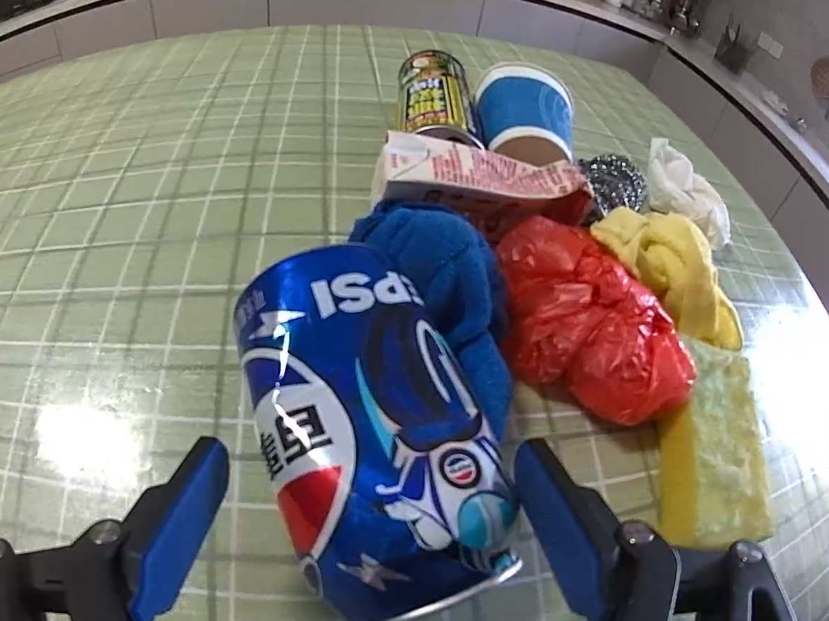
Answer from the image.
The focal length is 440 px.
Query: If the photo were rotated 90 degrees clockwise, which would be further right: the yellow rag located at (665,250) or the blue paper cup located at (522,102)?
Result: The blue paper cup
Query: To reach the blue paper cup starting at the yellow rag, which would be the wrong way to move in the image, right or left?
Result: Right
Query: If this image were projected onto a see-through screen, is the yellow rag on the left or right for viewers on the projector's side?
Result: Right
